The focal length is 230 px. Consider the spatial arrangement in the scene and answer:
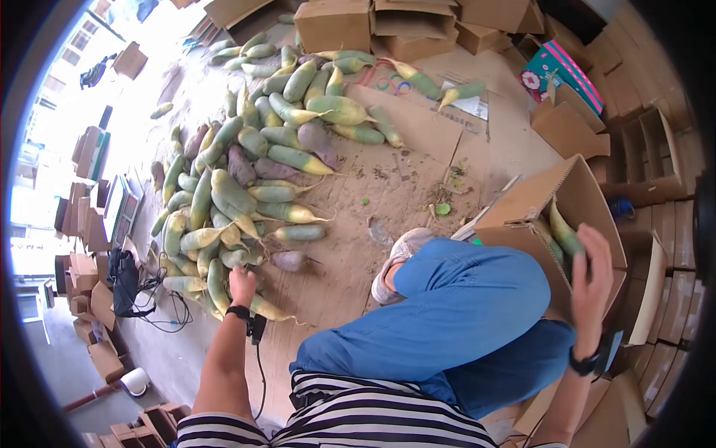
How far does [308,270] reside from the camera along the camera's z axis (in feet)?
2.257

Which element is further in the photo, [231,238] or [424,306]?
[231,238]

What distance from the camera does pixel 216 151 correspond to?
0.560 m

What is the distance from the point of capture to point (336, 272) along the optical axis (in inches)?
27.19

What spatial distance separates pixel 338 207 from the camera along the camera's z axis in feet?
2.302

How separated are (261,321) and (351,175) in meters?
0.493

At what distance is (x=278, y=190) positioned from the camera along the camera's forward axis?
25.07 inches

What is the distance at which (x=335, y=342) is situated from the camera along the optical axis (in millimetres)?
333

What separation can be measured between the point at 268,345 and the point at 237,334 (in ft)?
1.363

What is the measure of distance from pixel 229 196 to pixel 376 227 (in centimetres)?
45.1

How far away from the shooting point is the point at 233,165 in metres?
0.608

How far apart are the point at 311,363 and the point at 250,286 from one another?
0.794 ft

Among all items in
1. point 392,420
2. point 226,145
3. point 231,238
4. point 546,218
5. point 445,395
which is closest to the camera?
point 392,420

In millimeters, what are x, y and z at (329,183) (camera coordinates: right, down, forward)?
(-100, -136, 712)

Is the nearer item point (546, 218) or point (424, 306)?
point (424, 306)

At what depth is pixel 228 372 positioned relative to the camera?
254mm

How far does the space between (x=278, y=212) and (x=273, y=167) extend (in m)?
0.141

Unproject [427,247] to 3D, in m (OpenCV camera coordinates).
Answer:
(0.152, 0.046, 0.509)

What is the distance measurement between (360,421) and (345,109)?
68.6cm

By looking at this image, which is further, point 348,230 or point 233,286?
point 348,230

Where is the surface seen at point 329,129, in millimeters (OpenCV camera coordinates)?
(-106, -322, 710)

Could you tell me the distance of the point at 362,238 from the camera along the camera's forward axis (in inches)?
27.45

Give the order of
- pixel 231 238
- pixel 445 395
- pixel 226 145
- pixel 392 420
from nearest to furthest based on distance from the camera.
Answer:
pixel 392 420
pixel 445 395
pixel 231 238
pixel 226 145
